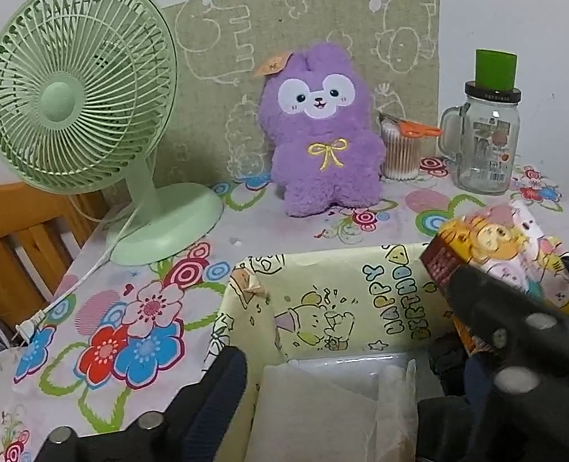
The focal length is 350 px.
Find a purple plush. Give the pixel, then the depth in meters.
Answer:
(322, 132), 0.370 meters

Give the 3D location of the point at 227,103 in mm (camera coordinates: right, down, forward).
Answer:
(-86, -181, 467)

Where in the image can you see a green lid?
[496, 70]

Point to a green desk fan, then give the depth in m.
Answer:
(81,93), 0.240 m

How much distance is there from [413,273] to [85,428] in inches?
10.77

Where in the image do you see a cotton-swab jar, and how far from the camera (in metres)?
[400,149], 0.420 metres

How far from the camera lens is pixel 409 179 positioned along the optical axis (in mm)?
445

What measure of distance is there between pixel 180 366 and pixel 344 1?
1.512ft

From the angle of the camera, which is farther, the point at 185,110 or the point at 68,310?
the point at 185,110

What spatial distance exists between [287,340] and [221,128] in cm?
36.3

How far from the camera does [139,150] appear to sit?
311 millimetres

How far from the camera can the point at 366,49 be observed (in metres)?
0.42

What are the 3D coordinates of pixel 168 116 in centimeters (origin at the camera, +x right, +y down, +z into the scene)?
(-11.3, -10.8, 30.2)

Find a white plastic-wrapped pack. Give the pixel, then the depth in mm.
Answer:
[333,434], 135 mm

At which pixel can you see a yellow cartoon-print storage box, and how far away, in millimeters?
(350, 300), 189 millimeters

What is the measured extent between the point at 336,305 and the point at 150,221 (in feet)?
1.00

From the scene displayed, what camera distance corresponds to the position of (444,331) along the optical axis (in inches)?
7.61

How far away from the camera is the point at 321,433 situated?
134mm

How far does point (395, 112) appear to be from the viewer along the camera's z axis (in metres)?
0.47

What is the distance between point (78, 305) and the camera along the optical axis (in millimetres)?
340

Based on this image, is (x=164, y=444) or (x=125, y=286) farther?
(x=125, y=286)

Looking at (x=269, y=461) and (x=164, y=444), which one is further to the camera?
(x=269, y=461)

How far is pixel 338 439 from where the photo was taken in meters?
0.13
